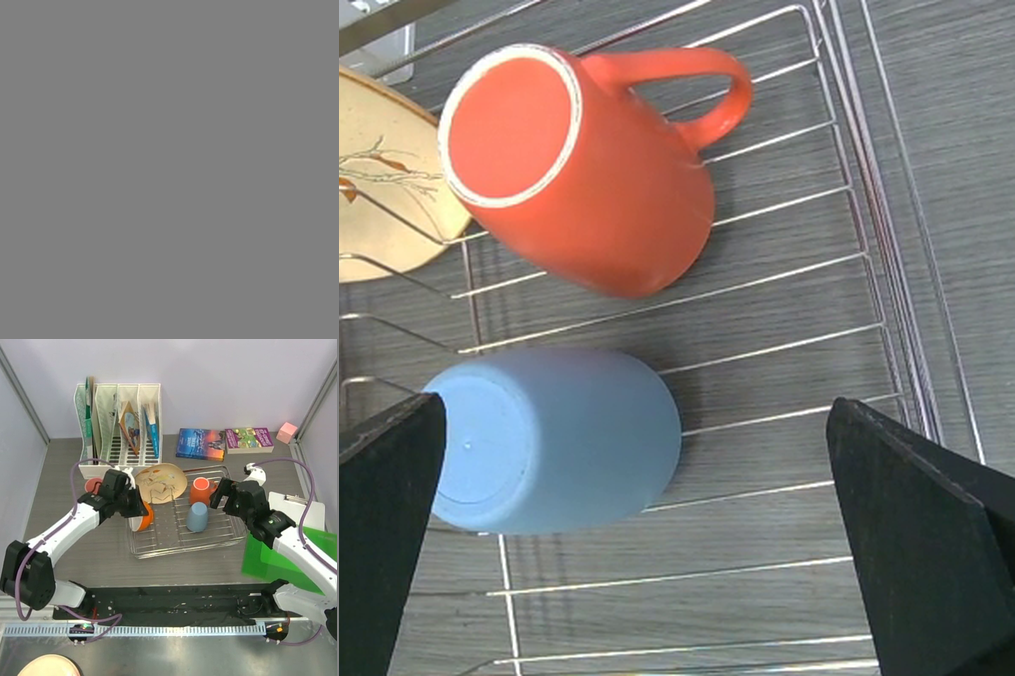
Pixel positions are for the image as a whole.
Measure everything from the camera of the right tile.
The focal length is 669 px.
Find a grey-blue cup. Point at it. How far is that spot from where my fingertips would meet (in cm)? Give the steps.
Where the fingertips would meet: at (631, 413), depth ≈ 14.9 cm
Grey-blue cup: at (549, 438), depth ≈ 20.4 cm
Forward = object depth - fingertip depth = 20.4 - 14.9 = 5.5 cm
Right of the fingertips ≈ -2.6 cm
Down from the fingertips ≈ 1.4 cm
Straight-line distance = sqrt(forward^2 + right^2 + down^2) = sqrt(5.5^2 + (-2.6)^2 + 1.4^2) = 6.2 cm
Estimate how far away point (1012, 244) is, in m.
0.28
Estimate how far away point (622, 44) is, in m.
0.35
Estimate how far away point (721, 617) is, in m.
0.30
